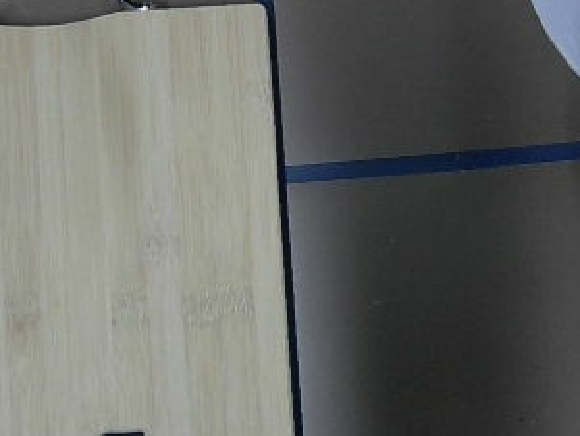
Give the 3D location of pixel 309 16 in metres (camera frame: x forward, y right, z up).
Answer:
(0.497, 0.011, 0.112)

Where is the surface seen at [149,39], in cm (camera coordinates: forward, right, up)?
(49.6, -7.8, 9.8)

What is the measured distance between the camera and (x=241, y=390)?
1.674 feet

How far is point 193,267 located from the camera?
1.657 feet

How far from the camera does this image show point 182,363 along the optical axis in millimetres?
510

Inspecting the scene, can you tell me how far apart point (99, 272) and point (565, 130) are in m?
0.270

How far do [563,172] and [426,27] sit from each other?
111mm

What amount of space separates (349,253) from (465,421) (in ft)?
0.376

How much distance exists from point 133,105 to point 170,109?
20 mm

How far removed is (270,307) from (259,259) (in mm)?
27

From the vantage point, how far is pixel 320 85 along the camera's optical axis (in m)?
0.501

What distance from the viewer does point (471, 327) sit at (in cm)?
50.9

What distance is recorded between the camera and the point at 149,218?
504 mm

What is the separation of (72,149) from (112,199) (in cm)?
3.5

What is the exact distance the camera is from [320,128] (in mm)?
504

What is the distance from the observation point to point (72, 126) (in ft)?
1.648

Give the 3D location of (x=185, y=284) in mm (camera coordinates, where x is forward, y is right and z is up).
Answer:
(506, -57, -36)

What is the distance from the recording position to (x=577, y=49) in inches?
15.49
